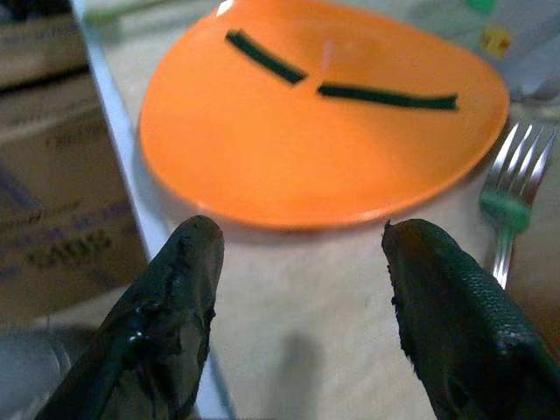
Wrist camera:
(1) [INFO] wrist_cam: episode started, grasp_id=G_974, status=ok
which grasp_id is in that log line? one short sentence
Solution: The grasp_id is G_974.
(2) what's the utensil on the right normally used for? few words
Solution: Picking up and eating food
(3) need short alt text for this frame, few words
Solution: Gripper facing an orange plate
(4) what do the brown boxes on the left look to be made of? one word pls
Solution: Cardboard
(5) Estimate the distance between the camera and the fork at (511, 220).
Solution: Around 16.9 centimetres.
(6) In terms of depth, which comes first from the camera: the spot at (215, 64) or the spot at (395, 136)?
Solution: The spot at (395, 136) is closer to the camera.
